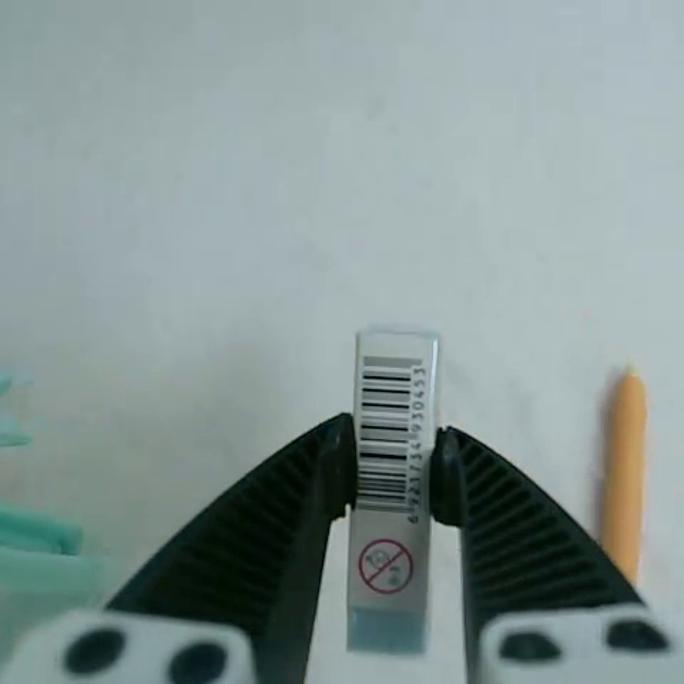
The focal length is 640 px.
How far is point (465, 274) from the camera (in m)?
0.26
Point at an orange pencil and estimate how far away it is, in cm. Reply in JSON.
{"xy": [624, 470], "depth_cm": 22.4}
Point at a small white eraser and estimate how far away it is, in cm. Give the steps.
Location: (395, 428)
Opposite edges: (386, 651), (398, 331)
Size in pixels = √((398 - 386)² + (651 - 331)²) = 320 px
Real size ≈ 6.8 cm
Distance = focal length × real size / size in pixels = 640 × 6.8 / 320 = 13.6 cm
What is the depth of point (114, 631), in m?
0.08
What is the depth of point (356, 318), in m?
0.25
